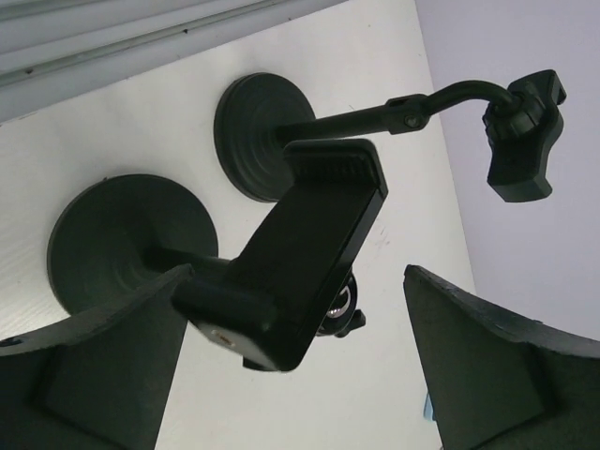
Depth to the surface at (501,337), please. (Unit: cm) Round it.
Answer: 8cm.
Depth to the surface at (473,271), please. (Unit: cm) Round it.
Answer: 70cm.
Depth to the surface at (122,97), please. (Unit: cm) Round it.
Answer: 24cm.
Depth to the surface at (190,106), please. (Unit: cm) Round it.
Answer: 28cm.
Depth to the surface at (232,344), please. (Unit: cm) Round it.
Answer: 10cm.
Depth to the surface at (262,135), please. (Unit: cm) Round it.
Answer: 31cm.
